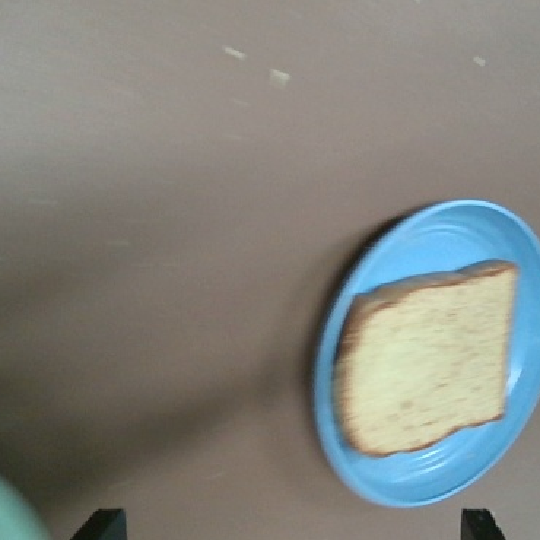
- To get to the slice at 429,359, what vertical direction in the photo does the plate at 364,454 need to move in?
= up
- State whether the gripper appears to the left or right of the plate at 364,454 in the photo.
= left
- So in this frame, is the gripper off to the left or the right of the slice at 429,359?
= left
